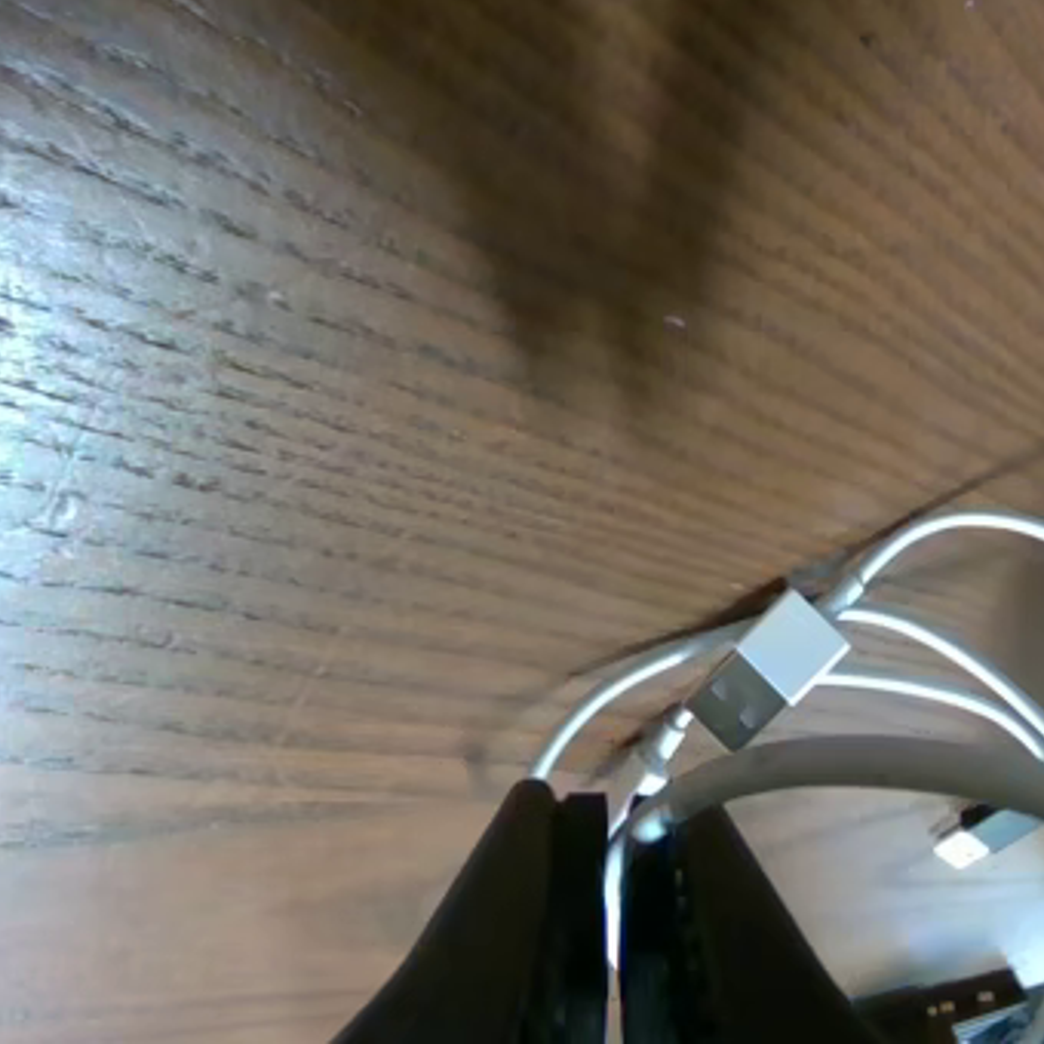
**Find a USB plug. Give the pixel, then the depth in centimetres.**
(x=784, y=670), 16 cm

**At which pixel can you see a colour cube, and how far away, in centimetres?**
colour cube not found

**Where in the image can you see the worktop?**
(x=96, y=308)

